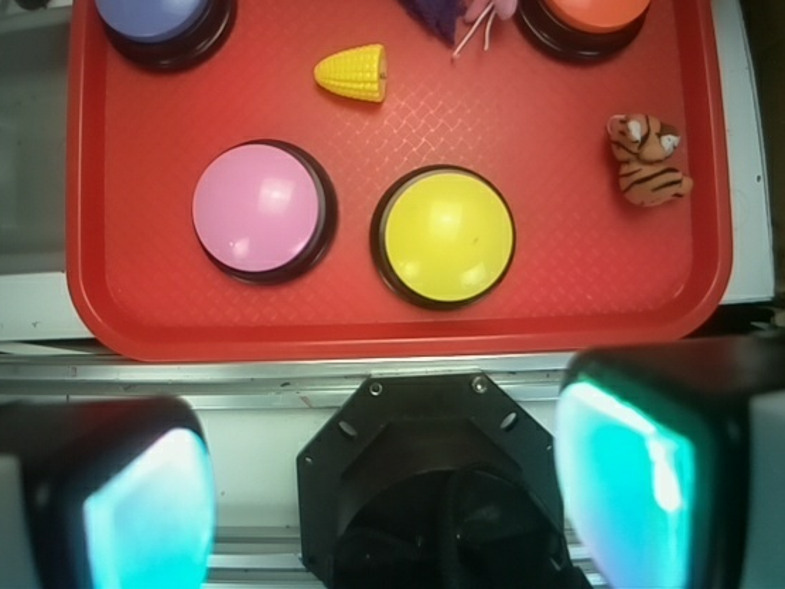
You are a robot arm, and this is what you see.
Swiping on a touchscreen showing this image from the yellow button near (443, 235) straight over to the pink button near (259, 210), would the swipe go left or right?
Left
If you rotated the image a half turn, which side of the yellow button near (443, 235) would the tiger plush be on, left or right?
Left
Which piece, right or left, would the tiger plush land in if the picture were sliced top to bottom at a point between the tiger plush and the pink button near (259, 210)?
Right
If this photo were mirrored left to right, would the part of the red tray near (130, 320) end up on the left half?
No
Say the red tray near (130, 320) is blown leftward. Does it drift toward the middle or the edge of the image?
The edge
